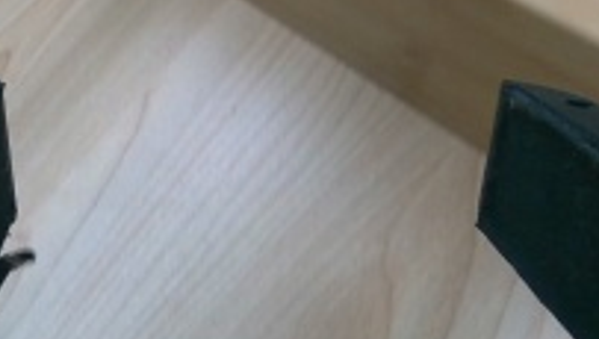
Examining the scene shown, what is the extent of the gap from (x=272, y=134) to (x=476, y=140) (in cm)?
6.2

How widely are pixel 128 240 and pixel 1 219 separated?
0.124 m

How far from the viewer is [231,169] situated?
0.209 m

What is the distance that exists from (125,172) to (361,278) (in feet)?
0.278

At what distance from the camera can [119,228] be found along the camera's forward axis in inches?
8.07

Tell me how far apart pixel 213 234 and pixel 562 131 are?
139 millimetres

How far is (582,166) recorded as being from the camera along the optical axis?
0.073 meters

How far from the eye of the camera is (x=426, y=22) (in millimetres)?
166

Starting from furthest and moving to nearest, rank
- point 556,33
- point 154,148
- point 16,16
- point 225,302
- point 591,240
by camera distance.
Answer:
1. point 16,16
2. point 154,148
3. point 225,302
4. point 556,33
5. point 591,240

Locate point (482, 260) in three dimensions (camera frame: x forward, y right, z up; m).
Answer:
(0.192, 0.051, -0.026)

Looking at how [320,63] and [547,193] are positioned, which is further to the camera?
[320,63]

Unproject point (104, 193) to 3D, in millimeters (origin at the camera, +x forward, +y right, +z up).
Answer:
(210, -66, -8)

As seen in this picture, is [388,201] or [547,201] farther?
[388,201]

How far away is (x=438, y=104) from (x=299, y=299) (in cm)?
7.1

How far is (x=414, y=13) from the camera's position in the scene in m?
0.166

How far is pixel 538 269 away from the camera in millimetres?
79

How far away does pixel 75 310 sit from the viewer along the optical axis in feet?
0.643

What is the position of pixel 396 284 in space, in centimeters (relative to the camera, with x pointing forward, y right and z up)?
(19.2, 2.7, -3.3)

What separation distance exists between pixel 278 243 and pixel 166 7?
10.2cm

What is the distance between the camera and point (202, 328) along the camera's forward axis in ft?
0.627

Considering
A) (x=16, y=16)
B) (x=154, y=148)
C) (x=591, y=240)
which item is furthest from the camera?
(x=16, y=16)

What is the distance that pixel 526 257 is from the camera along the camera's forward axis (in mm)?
81

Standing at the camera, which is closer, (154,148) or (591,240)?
(591,240)
